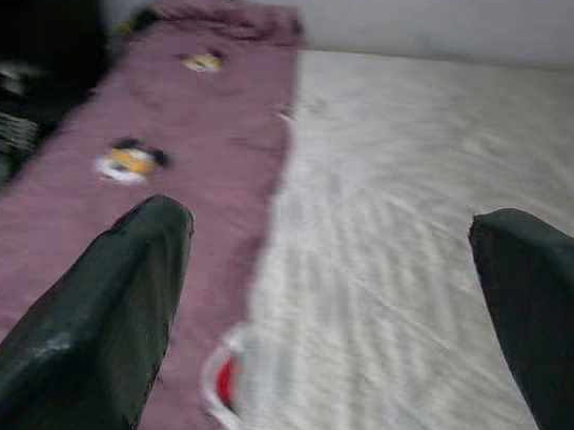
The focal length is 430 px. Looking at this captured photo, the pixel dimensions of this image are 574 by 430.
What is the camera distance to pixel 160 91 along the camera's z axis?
3.179ft

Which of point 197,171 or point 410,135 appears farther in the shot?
point 410,135

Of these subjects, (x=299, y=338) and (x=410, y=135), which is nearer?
(x=299, y=338)

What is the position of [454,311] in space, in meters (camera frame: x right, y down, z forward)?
(0.227, 0.130, 0.577)

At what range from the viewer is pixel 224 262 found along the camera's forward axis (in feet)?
1.904

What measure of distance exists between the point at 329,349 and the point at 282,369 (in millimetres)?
63

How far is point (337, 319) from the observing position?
0.560 metres

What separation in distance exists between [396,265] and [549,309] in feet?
1.912

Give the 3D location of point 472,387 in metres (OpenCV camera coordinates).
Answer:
(0.215, 0.199, 0.495)

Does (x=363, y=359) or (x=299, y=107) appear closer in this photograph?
(x=363, y=359)

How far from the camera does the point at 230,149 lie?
0.805 metres

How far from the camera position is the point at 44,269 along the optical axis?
56.3cm

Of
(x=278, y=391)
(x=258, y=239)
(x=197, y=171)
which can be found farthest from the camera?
(x=197, y=171)

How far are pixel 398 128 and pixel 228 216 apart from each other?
0.502 meters

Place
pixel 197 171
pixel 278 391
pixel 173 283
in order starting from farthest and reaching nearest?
pixel 197 171 > pixel 278 391 > pixel 173 283

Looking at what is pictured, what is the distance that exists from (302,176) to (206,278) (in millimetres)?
319

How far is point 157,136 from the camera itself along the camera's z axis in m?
0.840

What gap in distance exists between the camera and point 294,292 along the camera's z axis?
588 millimetres

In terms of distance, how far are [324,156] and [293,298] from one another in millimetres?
366

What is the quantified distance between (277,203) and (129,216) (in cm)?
64.9

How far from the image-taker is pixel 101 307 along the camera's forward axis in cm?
6.0

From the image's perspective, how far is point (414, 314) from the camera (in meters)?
0.571

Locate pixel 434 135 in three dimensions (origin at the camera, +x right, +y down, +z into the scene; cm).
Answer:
(33.4, -18.1, 95.1)
